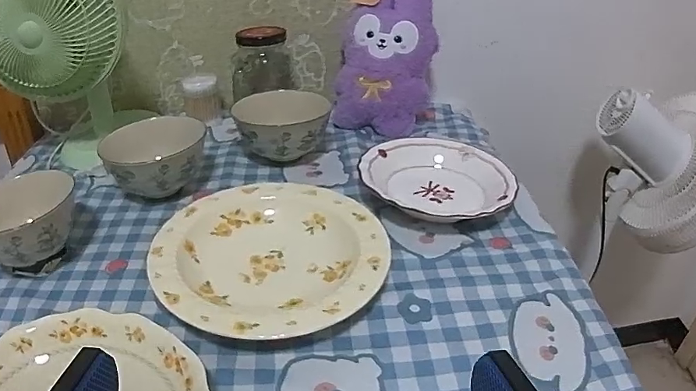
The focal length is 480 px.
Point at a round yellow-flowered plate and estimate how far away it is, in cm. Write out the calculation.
Location: (268, 259)
Endpoints: (147, 262), (390, 262)
Size in pixels = 390 - 147 = 243 px
Physical size: about 20.3 cm
Depth = focal length * physical size / size in pixels = 480 * 20.3 / 243 = 40.1 cm
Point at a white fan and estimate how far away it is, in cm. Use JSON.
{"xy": [680, 172], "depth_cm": 57.2}
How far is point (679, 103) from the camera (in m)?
0.62
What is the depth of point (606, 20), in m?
0.65
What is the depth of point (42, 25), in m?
0.46
